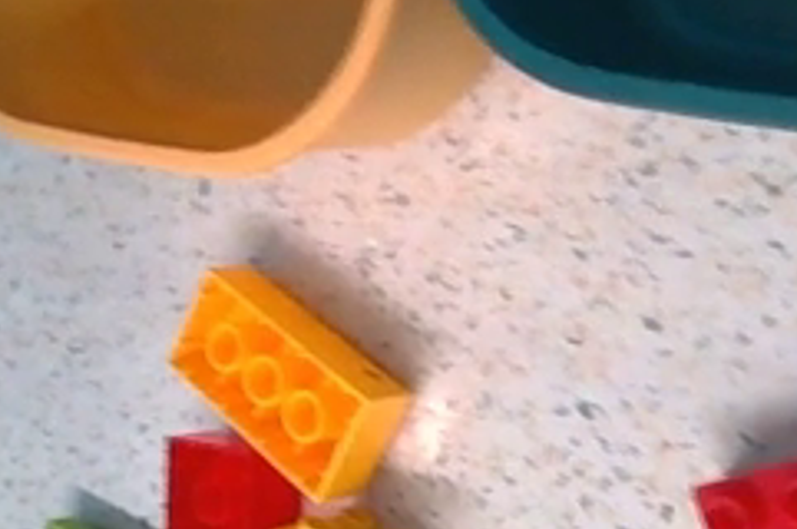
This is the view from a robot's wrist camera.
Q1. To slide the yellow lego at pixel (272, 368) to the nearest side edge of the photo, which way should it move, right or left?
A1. left

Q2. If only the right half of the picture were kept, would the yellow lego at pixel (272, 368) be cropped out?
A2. yes

